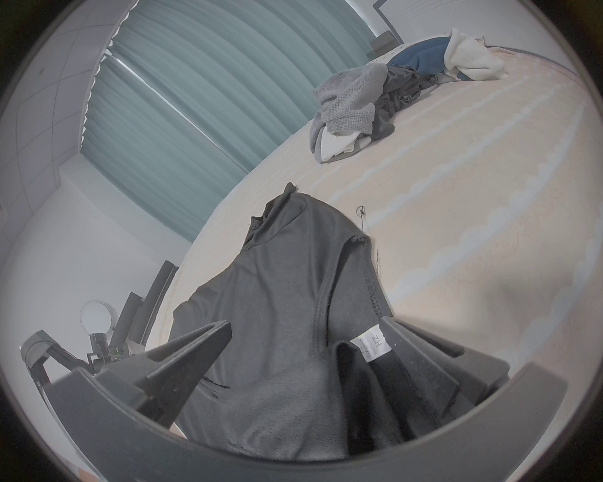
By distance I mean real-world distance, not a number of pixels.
point-to-point distance the spot at [339, 216]–the spot at [221, 382] - 10.0 in
the spot at [351, 327] depth - 4.4 in
the spot at [396, 189] observed depth - 6.2 in
the spot at [268, 153] or the spot at [279, 337] nearer camera - the spot at [279, 337]
the spot at [339, 216] or the spot at [304, 137] in front - the spot at [339, 216]
